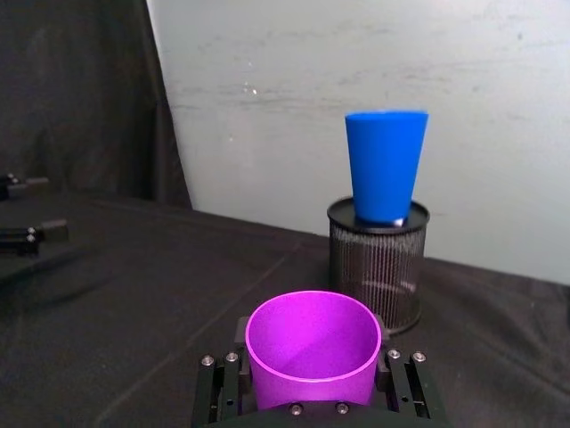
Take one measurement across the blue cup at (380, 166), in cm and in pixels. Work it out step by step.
Actual span ≈ 5.0 cm
Endpoints: (350, 166), (417, 166)
Apparent span = 417 - 350 = 67 px
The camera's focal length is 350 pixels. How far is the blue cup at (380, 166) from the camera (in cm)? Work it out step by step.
Depth = focal length × actual span / apparent span = 350 × 5.0 / 67 = 26.1 cm
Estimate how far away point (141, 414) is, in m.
0.232
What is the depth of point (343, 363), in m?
0.160
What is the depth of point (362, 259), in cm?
27.6
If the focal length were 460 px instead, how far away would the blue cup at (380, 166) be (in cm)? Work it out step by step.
Depth = focal length × actual span / apparent span = 460 × 5.0 / 67 = 34.3 cm
